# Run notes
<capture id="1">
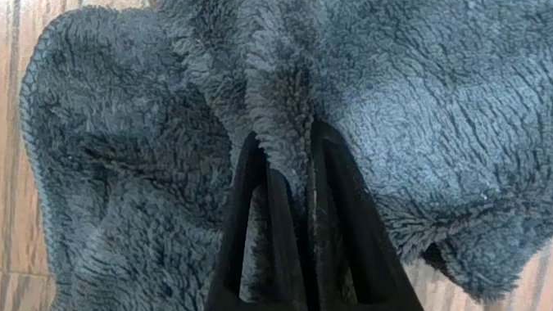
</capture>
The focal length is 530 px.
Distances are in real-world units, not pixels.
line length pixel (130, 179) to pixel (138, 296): 3.2 cm.
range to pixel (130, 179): 14.5 cm.
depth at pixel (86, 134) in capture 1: 13.9 cm.
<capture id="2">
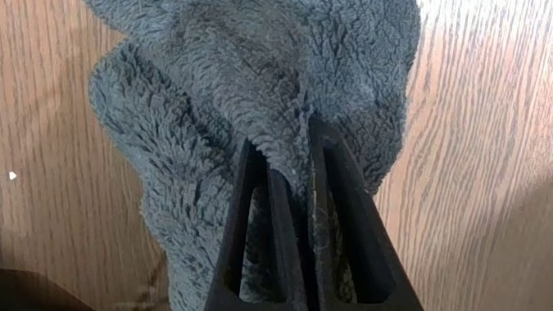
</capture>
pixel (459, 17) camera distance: 44.6 cm.
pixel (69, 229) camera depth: 51.2 cm.
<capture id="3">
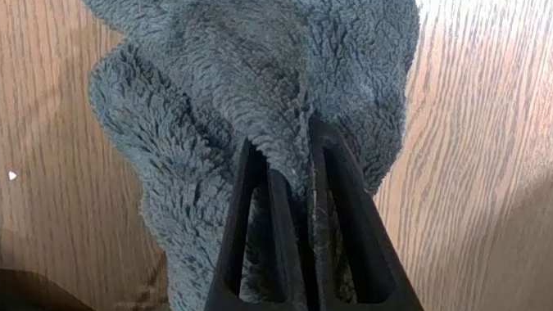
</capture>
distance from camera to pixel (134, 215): 50.9 cm.
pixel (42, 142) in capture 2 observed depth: 47.5 cm.
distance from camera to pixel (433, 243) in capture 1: 14.8 cm.
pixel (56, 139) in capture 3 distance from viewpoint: 47.4 cm.
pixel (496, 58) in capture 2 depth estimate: 46.2 cm.
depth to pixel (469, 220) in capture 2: 53.0 cm.
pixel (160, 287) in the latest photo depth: 54.5 cm.
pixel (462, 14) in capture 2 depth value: 44.5 cm.
